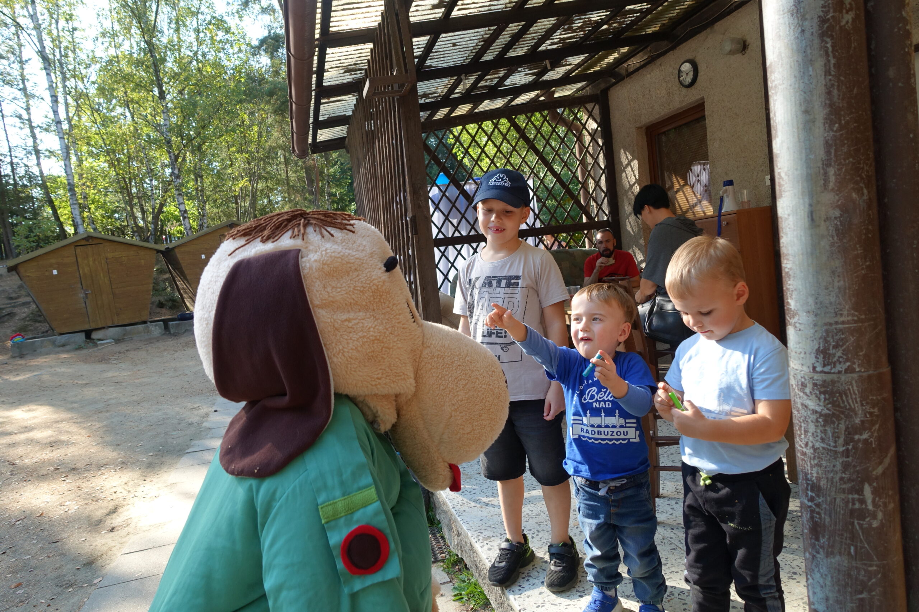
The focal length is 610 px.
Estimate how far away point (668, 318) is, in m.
2.549
